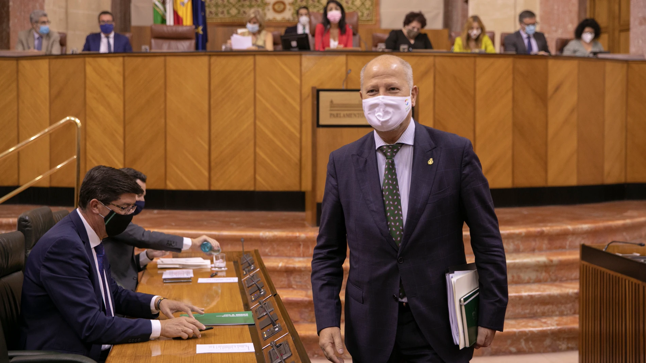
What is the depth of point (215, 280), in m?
2.75
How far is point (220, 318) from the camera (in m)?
2.15
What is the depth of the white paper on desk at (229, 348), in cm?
186.9
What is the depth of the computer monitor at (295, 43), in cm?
617.6
